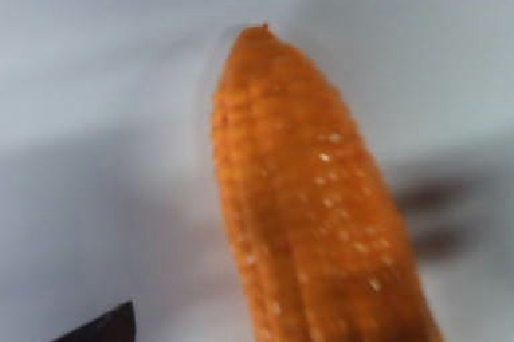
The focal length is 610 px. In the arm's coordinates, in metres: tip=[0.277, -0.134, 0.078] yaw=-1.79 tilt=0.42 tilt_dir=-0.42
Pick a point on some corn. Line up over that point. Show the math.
Corn: at (320, 279)
Going straight down, the gripper lands at: (342, 322)
Offset right in the image ≈ -0.005 m
Offset up in the image ≈ 0.009 m
Image right, in the arm's axes = (cos(yaw), sin(yaw)) = (cos(-1.79), sin(-1.79)) = (-0.217, -0.976)
Image up, in the arm's axes = (-sin(yaw), cos(yaw)) = (0.976, -0.217)
Move = offset right × image right + offset up × image up = -0.005 × (-0.217, -0.976) + 0.009 × (0.976, -0.217) = (0.010, 0.003) m
Goal = tip + move = (0.277, -0.134) + (0.010, 0.003) = (0.287, -0.131) m
Length of the move = √(0.010² + 0.003²) = 0.010 m
Lined up to begin with (within 0.02 m)? 0.010 < 0.02, so yes
